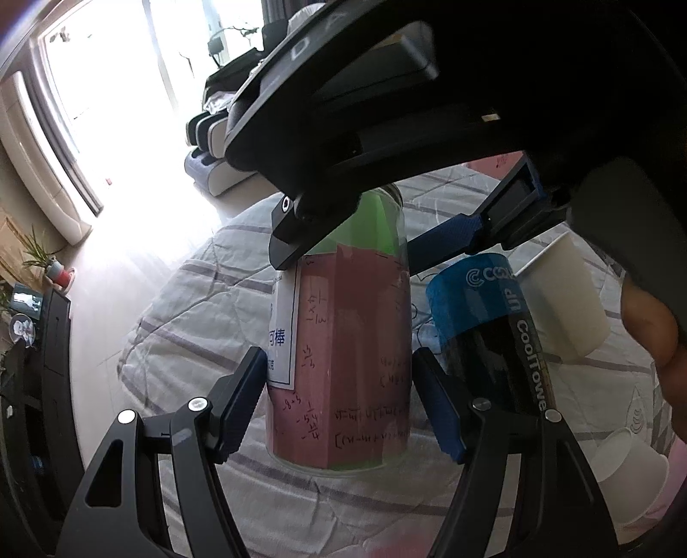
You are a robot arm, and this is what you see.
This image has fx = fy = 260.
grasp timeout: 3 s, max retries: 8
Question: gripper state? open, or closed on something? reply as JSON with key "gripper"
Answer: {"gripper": "closed on something"}

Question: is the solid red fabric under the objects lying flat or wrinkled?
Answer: The fabric isn't solid red, it's whitish with grey stripes, and it's wrinkled.

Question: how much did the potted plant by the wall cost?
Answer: Can't tell the plant's price from a photo.

Question: the depth at the blue-and-black CoolTower cup at (485,318), in centimetres?
Answer: 11.2cm

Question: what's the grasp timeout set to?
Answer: The grasp timeout is 3 s.

